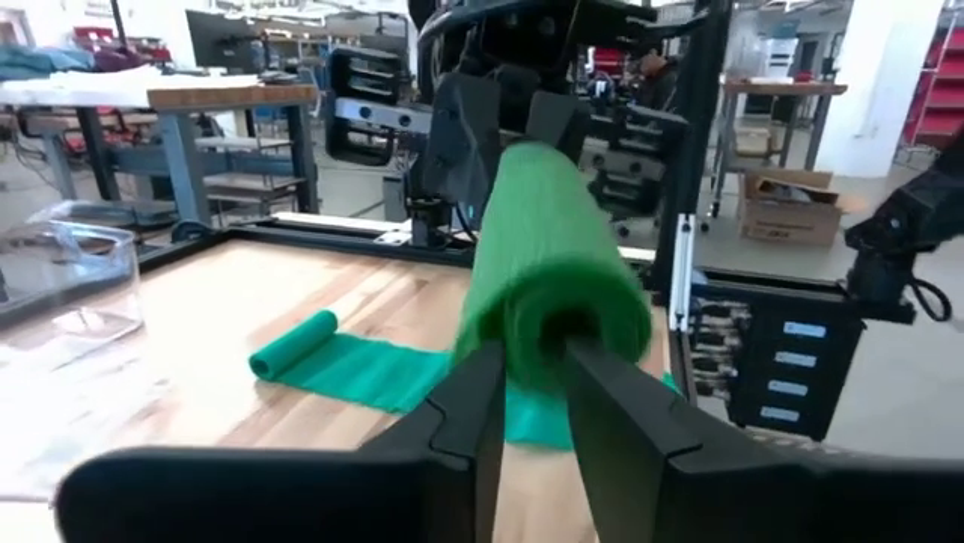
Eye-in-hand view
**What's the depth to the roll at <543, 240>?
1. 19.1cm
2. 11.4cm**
2

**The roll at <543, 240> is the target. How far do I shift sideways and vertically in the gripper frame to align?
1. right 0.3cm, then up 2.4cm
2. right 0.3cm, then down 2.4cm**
1

